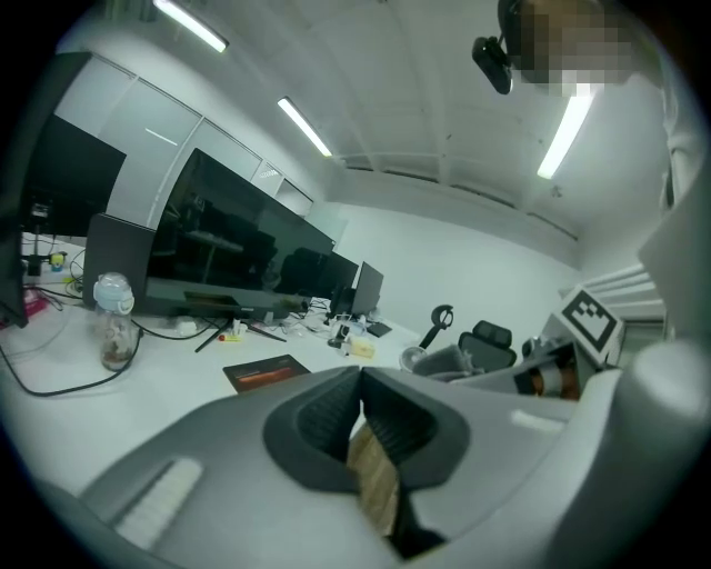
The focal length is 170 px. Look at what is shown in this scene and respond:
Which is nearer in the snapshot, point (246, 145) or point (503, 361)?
point (503, 361)

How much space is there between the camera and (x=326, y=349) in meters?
0.70

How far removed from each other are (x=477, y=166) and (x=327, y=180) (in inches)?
132.06

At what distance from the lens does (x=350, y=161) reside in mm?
3823

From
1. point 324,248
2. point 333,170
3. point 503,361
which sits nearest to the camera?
point 324,248

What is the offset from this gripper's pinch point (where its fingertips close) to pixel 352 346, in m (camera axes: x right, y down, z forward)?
(-0.044, 0.234, 0.638)

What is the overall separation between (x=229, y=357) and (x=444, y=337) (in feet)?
9.22

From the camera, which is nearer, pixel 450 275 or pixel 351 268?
pixel 351 268

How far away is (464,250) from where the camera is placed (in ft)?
8.69

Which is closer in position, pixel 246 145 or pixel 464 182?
pixel 246 145

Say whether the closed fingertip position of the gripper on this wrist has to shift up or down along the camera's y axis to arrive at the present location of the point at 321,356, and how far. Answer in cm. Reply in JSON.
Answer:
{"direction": "down", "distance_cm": 23.2}

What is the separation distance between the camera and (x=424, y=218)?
9.873ft

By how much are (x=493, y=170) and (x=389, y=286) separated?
2.87 metres

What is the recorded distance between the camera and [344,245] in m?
3.46

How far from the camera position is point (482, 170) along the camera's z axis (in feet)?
7.51

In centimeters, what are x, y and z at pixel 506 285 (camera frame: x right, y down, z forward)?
(245.3, 1.0, 230.4)

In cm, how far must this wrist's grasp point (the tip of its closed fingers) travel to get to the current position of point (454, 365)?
7.6

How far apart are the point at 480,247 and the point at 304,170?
3.88 metres

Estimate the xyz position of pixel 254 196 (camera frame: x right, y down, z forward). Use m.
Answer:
(-0.298, -0.249, 0.394)

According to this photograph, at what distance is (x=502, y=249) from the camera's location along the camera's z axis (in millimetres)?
2419

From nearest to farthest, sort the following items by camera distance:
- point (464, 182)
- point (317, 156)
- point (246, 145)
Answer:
point (246, 145)
point (464, 182)
point (317, 156)

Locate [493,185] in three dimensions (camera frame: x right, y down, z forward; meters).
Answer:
(2.573, -1.926, 2.441)

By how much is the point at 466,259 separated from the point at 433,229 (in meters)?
0.81

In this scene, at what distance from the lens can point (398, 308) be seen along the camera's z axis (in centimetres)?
284.1

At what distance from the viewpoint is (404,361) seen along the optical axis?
2.321ft

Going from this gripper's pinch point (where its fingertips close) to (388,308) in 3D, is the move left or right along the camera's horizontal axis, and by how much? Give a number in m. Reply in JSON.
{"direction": "right", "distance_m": 0.480}

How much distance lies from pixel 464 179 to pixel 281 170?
364.4 centimetres
